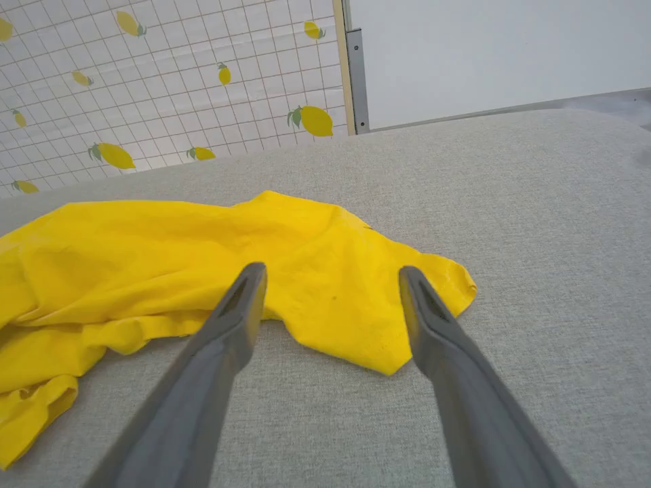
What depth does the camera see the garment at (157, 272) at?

around 212 millimeters

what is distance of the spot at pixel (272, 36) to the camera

around 748 millimeters

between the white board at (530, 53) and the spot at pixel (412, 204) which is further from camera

the white board at (530, 53)

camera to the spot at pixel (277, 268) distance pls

around 197 millimeters

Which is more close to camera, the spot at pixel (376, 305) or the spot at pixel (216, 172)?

the spot at pixel (376, 305)

